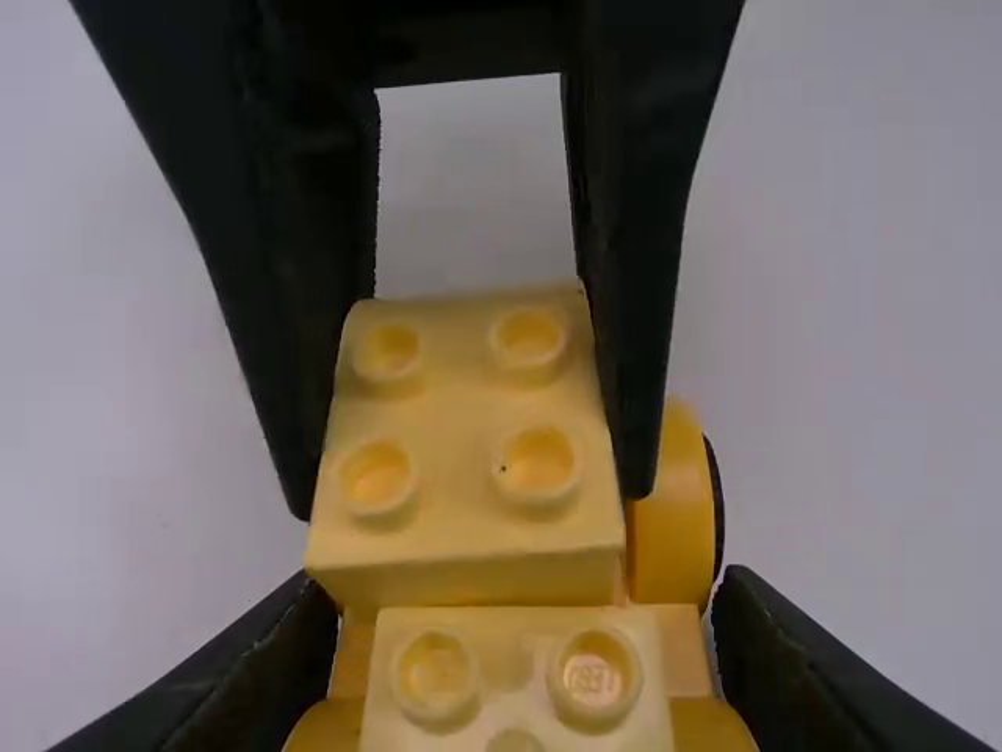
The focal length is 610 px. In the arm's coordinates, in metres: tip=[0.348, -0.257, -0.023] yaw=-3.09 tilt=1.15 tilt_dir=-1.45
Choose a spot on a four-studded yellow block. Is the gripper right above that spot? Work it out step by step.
Four-studded yellow block: pixel (464, 425)
Where the gripper would land: (517, 603)
Gap right in the image ≈ 0.000 m
Gap up in the image ≈ 0.010 m
Image right, in the arm's axes = (cos(yaw), sin(yaw)) = (cos(-3.09), sin(-3.09)) = (-0.999, -0.052)
Image up, in the arm's axes = (-sin(yaw), cos(yaw)) = (0.052, -0.999)
Move = gap right × image right + gap up × image up = 0.000 × (-0.999, -0.052) + 0.010 × (0.052, -0.999) = (0.001, -0.010) m
New position = tip + move = (0.348, -0.257) + (0.001, -0.010) = (0.349, -0.267) m
Distance to move = √(0.001² + (-0.010)²) = 0.010 m
Lined up (within 0.02 m)? 0.010 < 0.02, so yes
